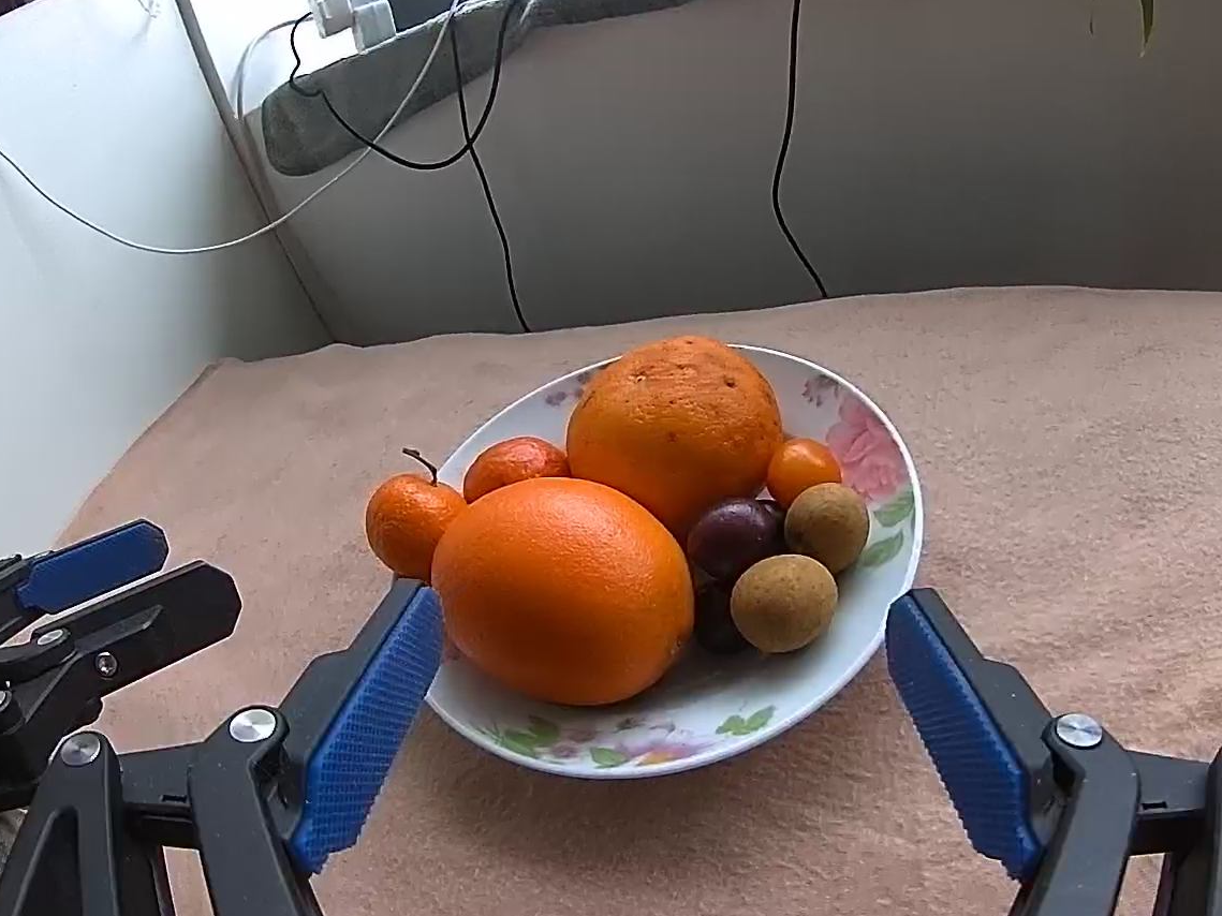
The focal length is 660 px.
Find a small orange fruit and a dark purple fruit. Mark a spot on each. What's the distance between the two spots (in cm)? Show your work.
Small orange fruit: pixel (408, 511), depth ≈ 19.6 cm
Dark purple fruit: pixel (736, 535), depth ≈ 18.0 cm
Gap in the image plane ≈ 10.0 cm
Depth gap = 19.6 − 18.0 = 1.6 cm
Total distance = √(gap in the image plane² + depth gap²) = √(10.0² + 1.6²) = 10.1 cm
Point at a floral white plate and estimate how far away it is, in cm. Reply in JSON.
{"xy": [711, 705], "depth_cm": 16.5}
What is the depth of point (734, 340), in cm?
32.6
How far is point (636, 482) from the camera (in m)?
0.199
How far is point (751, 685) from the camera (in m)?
0.167
